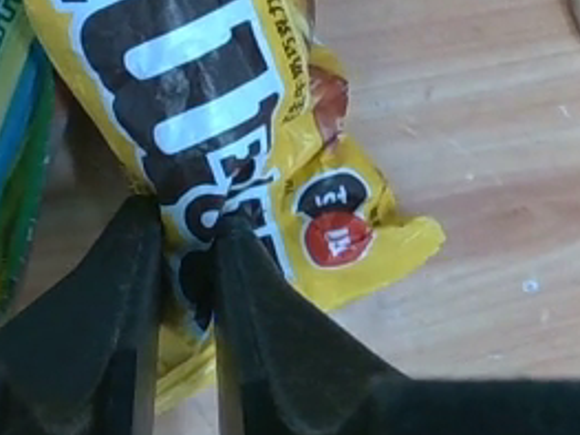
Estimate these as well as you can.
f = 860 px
the surface at (58, 217) camera range	0.153 metres
the surface at (58, 217)–the surface at (387, 210) distance	0.058 metres
point-to-point distance the surface at (340, 115)–the surface at (459, 367)	0.071 metres
the surface at (380, 14) to the surface at (369, 285) dist	0.055 metres
farthest of the surface at (380, 14) and the surface at (232, 118)	the surface at (380, 14)
